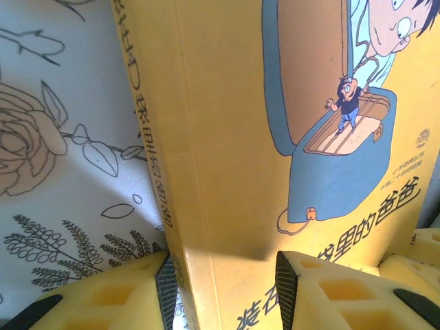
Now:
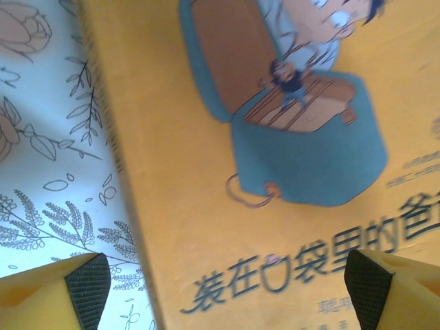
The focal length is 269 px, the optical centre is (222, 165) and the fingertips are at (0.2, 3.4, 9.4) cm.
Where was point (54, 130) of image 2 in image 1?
[116, 132]
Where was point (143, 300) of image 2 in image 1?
out of view
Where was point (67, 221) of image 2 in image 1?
[131, 255]
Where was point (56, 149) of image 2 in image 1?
[118, 160]
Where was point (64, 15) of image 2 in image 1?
out of view
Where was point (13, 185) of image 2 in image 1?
[60, 215]
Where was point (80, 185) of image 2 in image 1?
[150, 209]
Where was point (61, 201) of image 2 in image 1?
[125, 231]
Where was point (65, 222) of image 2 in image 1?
[129, 257]
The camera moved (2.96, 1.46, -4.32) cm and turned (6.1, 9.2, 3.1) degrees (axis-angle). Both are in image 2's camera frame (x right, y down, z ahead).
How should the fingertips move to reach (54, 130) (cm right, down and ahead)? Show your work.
In image 1: (116, 132)
Lens distortion: small
Corrected for the turn = (116, 132) rotated by (-6.1, -9.2, -3.1) degrees = (62, 167)
Disparity in y = 167 − 130 = 37 px
Pixels from centre = 167 − 165 = 2 px
Depth = (focal length × move down − pixels from centre × move ahead) / disparity = (269 × 1.46 − 2 × (-4.32)) / 37 = (392.74 − (-8.64)) / 37 = 401.38 / 37 = 10.8 cm
Right of the camera = (x − centre x) × depth / focal length = (54 − 222) × 10.8 / 269 = -6.7 cm
Down from the camera = (y − centre y) × depth / focal length = (130 − 165) × 10.8 / 269 = -1.4 cm
From the fingertips = (right, down, depth) − fingertips = (-6.7, -1.4, 10.8) − (0.2, 3.4, 9.4) = (-6.9, -4.8, 1.4) cm
If I closed now, would that point be between the fingertips? no
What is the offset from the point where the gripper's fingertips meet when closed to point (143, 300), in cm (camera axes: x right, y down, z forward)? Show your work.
In image 1: out of view, so can't triangulate
Estimated depth ≈ 16.1 cm
Right of the camera = (x − centre x) × depth / focal length = (143 − 222) × 16.1 / 269 = -4.7 cm
Down from the camera = (y − centre y) × depth / focal length = (300 − 165) × 16.1 / 269 = 8.1 cm
From the fingertips = (right, down, depth) − fingertips = (-4.7, 8.1, 16.1) − (0.2, 3.4, 9.4) = (-4.9, 4.7, 6.7) cm
If I closed now, would that point be between the fingertips? no
